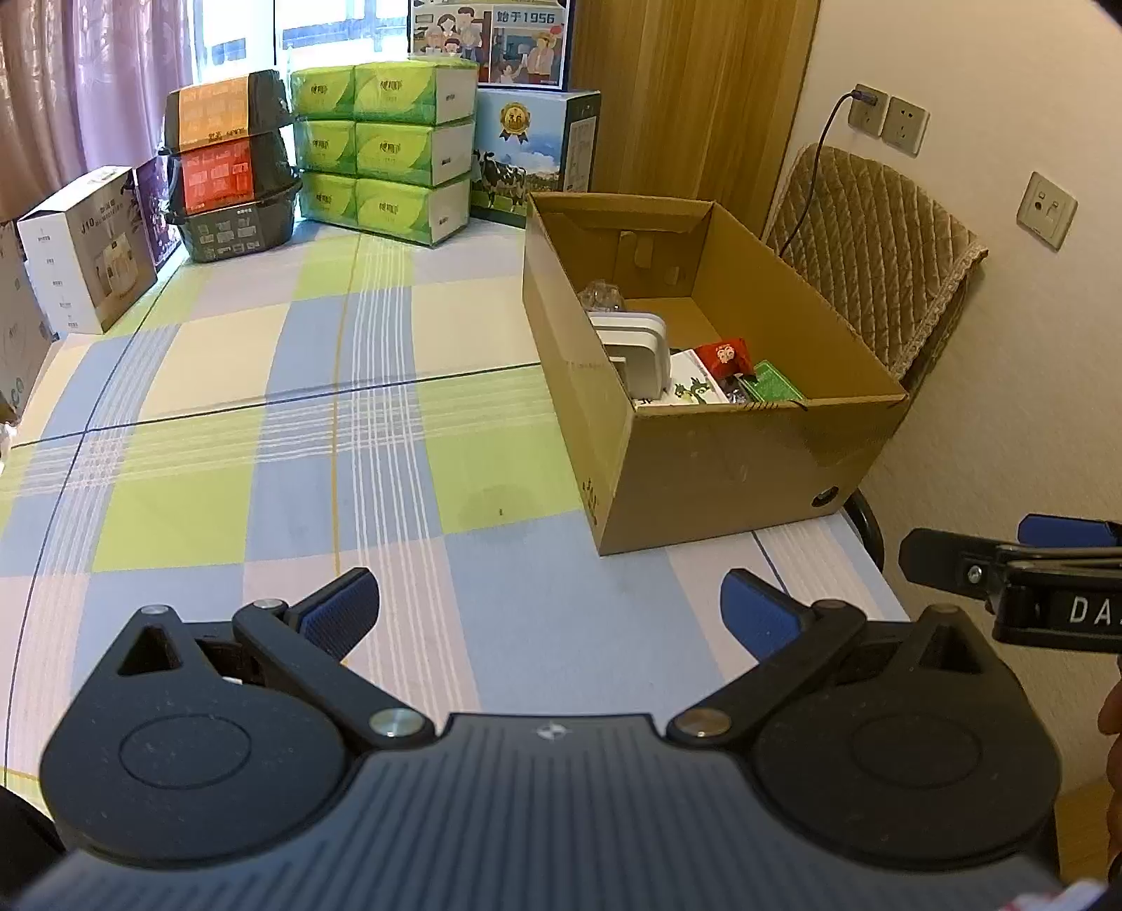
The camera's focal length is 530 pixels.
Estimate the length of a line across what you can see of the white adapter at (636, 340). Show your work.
Real size ~ 6.6 cm
Endpoints: (621, 311), (664, 392)
Apparent size = sqrt((664 - 621)**2 + (392 - 311)**2) = 92 px
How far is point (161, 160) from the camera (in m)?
0.509
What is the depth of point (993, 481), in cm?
60.7
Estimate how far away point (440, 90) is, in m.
0.501
